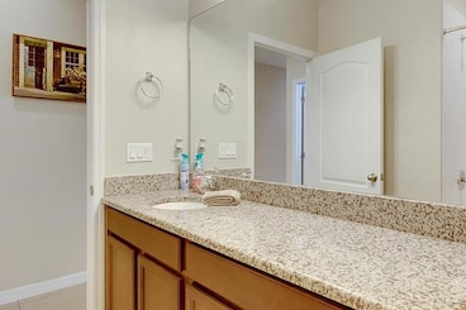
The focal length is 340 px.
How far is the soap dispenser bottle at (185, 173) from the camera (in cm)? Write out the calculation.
Endpoints: (184, 152), (184, 190)
Real span ≈ 24.0 cm
Apparent span = 190 − 152 = 38 px
Distance from the camera = focal length × real span ÷ apparent span = 340 × 24.0 ÷ 38 = 214.7 cm
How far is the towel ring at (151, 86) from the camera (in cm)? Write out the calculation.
Endpoints: (149, 72), (149, 101)
Real span ≈ 17.8 cm
Apparent span = 101 − 72 = 29 px
Distance from the camera = focal length × real span ÷ apparent span = 340 × 17.8 ÷ 29 = 208.7 cm
